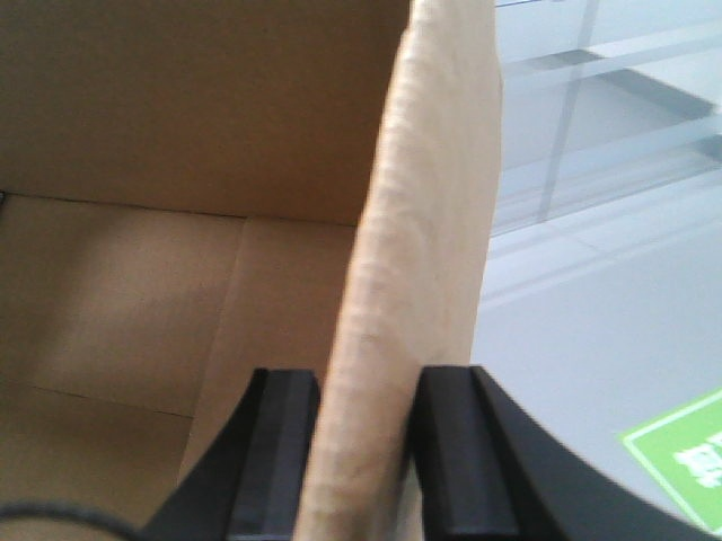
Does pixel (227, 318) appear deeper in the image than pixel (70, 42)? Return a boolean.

True

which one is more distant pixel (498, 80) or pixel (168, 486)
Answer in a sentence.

Seen from the camera, of pixel (498, 80) and pixel (168, 486) the further one is pixel (168, 486).

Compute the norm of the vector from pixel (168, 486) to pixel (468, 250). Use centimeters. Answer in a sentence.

A string stretched from pixel (168, 486) to pixel (468, 250) would measure 21.8 cm.

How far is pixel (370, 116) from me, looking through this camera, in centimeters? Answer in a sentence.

In camera coordinates, pixel (370, 116) has a depth of 25.4 cm.

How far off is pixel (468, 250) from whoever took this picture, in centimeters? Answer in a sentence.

By my estimate, pixel (468, 250) is 17.4 cm from the camera.

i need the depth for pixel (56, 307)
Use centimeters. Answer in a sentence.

Pixel (56, 307) sits 35.2 cm from the camera.

